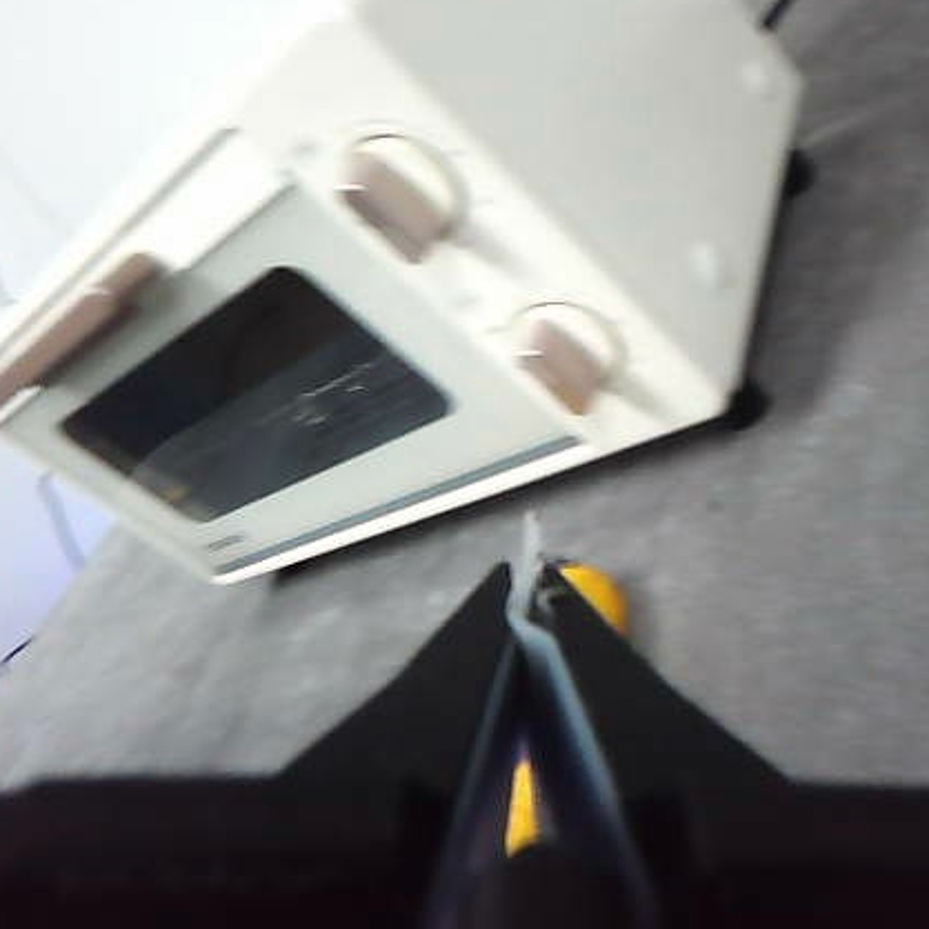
How far does the arm still need to advance before the fingertips are even with the cream-white boxy oven at [445, 267]?
a. 0.195 meters
b. 0.302 meters
a
How far sideways must you move the gripper to be aligned with the cream-white boxy oven at [445, 267]?
a. 0.026 meters to the left
b. 0.026 meters to the right
a
